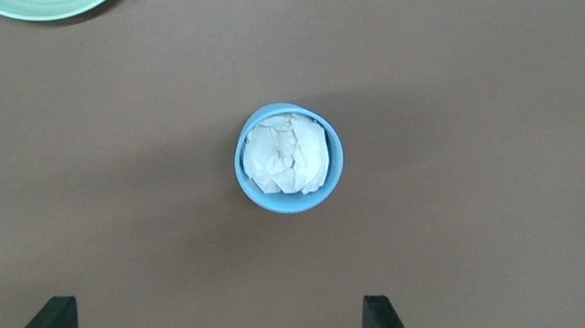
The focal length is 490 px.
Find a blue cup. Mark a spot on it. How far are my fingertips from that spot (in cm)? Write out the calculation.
Where the fingertips would meet: at (221, 306), depth ≈ 16.4 cm
Blue cup: at (277, 202), depth ≈ 36.9 cm
Ahead = object depth - fingertip depth = 36.9 - 16.4 = 20.5 cm
Right of the fingertips ≈ 3.0 cm
Down from the fingertips ≈ -0.2 cm
Distance = sqrt(ahead^2 + right^2 + down^2) = sqrt(20.5^2 + 3.0^2 + (-0.2)^2) = 20.7 cm
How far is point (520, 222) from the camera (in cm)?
48.0
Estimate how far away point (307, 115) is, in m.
0.361
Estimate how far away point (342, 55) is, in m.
0.443
